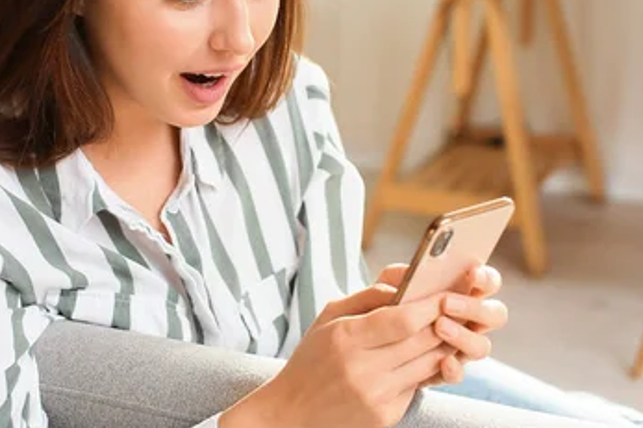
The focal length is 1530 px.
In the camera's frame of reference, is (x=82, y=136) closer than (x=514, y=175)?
Yes

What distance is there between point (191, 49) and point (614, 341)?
1.90m

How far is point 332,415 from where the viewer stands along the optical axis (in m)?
1.08

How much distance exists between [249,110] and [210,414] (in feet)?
1.47

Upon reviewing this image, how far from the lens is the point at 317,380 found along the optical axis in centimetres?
110

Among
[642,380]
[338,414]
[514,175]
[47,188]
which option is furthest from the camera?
[514,175]

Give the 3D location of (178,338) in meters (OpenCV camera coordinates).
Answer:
(-0.13, 0.11, 1.40)

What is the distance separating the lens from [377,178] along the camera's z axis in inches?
159

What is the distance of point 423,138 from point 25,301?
2.89 metres

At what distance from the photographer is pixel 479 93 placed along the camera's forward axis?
4.01 meters

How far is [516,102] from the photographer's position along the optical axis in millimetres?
3354

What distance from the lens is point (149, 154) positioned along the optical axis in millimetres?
1448

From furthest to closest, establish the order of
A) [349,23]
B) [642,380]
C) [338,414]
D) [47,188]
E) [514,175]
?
[349,23]
[514,175]
[642,380]
[47,188]
[338,414]

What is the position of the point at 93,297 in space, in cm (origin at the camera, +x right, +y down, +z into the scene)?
(-20, 7, 134)

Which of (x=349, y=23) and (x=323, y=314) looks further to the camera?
(x=349, y=23)

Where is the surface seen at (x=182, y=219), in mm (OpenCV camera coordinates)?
(-131, 5, 1440)

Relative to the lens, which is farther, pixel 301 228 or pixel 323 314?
pixel 301 228

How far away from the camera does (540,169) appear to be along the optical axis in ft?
12.3

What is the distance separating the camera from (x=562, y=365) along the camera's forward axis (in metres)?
2.92

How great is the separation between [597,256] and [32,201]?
92.0 inches

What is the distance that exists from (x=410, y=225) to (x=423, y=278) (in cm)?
260

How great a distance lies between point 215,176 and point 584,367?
1.59m

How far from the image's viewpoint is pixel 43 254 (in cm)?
130
